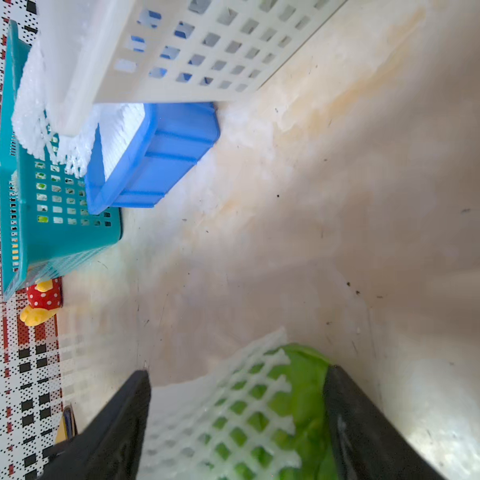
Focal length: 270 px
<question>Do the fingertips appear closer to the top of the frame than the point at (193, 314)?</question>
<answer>no</answer>
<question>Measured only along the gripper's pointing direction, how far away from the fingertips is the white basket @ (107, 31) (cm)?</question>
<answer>around 3.2 centimetres</answer>
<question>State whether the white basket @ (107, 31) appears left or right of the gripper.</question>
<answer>left</answer>
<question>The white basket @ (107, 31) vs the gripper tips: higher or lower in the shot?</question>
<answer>higher</answer>
